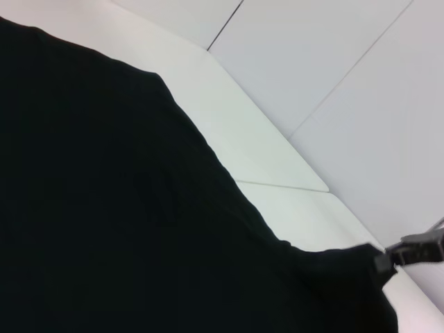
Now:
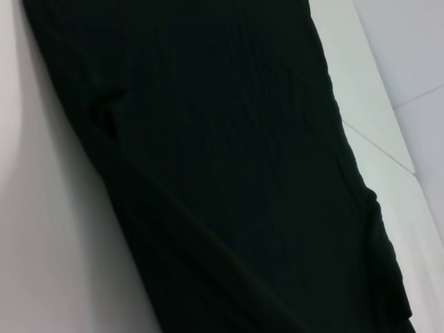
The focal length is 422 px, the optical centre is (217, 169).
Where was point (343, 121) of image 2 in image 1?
[239, 181]
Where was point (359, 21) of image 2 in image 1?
[229, 76]
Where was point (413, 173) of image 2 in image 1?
[328, 191]
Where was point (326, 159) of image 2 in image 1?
[229, 231]
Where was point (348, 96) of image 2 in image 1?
[237, 153]
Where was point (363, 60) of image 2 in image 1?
[243, 110]
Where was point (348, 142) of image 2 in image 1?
[248, 199]
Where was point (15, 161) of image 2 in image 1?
out of view
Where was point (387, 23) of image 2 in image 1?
[253, 70]
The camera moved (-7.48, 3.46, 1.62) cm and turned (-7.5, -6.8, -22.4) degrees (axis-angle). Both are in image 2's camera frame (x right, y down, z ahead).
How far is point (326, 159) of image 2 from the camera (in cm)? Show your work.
Same point in image 1: (229, 231)
Lens distortion: small
With the camera's turn undone = (229, 231) rotated by (7.5, 6.8, 22.4) degrees = (264, 186)
Disparity in x = 264 - 326 = -62 px
Pixels from centre = 264 - 217 = 47 px
Depth = (focal length * move right - pixels from centre * move ahead) / disparity = (422 * (-7.48) - 47 * 1.62) / (-62) = (-3156.56 - 76.14) / (-62) = -3232.7 / (-62) = 52.1 cm
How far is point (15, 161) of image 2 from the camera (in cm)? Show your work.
Same point in image 1: out of view, so can't triangulate
Estimated depth: about 20.5 cm
